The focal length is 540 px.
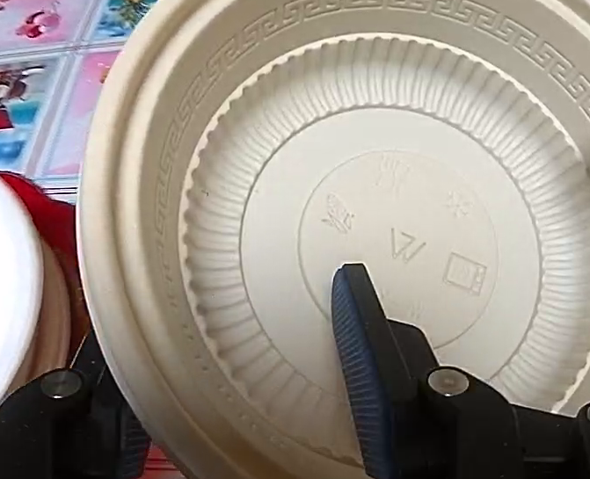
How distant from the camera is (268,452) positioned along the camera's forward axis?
0.094 metres

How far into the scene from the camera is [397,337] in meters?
0.100

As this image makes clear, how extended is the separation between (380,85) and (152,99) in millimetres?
70

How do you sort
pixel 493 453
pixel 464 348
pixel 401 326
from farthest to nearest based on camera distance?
1. pixel 464 348
2. pixel 401 326
3. pixel 493 453

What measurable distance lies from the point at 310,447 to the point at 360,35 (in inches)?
4.07

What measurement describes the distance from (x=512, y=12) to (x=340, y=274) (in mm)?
84

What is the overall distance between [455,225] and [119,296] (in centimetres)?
9.5

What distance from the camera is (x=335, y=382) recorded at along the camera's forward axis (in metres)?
0.125

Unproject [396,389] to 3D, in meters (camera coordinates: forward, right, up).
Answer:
(0.085, 0.017, -0.025)

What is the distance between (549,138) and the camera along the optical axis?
0.142 meters

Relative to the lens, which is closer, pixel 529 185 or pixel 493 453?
pixel 493 453

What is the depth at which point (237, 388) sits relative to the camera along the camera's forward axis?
0.116m

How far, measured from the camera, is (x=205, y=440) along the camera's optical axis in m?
0.083

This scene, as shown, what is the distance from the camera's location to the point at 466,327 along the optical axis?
5.38 inches

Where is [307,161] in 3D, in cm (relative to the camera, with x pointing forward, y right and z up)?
(14.3, 0.3, 2.1)

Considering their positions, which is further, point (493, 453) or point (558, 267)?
point (558, 267)

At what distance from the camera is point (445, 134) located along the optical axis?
0.150 meters

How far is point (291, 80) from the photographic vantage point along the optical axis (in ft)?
0.451

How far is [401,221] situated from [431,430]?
0.244 ft

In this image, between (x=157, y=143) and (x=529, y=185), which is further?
(x=529, y=185)

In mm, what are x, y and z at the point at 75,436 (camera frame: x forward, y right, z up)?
(75, -32, -31)

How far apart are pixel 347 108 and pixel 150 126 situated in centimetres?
6.3

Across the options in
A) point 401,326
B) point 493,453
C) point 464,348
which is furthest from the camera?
point 464,348
